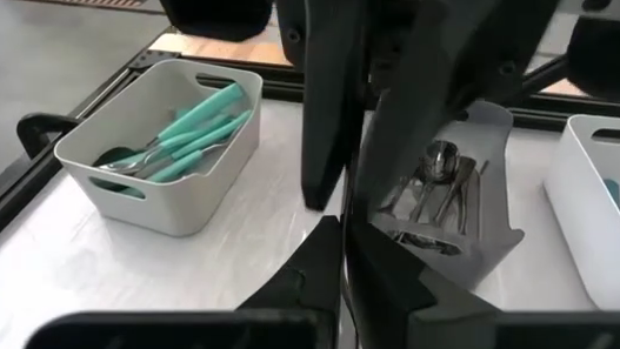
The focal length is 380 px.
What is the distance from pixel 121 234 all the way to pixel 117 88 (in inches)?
10.41

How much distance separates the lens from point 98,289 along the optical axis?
1.077 feet

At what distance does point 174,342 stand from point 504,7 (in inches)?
4.28

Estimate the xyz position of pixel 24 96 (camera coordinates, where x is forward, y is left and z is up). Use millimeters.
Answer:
(2060, 1572, 427)

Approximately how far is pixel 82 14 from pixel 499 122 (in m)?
3.33

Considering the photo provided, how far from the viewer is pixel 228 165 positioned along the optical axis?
0.39 m

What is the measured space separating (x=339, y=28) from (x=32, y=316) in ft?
1.17

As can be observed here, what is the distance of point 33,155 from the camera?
469mm

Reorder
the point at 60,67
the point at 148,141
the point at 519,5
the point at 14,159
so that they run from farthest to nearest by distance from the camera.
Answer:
the point at 60,67, the point at 14,159, the point at 148,141, the point at 519,5

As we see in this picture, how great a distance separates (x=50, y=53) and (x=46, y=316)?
2.71 m

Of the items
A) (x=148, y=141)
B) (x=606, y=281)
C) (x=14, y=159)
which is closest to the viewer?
(x=606, y=281)

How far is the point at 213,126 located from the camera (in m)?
0.45

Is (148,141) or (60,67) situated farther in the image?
(60,67)

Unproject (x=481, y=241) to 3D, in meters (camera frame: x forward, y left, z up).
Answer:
(0.287, -0.129, -0.050)

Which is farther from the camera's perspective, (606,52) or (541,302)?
(541,302)

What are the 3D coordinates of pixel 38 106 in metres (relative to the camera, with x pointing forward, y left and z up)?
(2.001, 1.449, 0.364)

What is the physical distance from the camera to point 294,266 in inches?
2.92

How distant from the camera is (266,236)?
372 mm

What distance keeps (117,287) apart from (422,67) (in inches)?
13.28

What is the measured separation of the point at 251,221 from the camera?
385 mm

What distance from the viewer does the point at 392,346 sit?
2.60 inches

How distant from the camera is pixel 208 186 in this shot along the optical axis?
0.35m

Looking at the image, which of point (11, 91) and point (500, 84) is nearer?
point (500, 84)
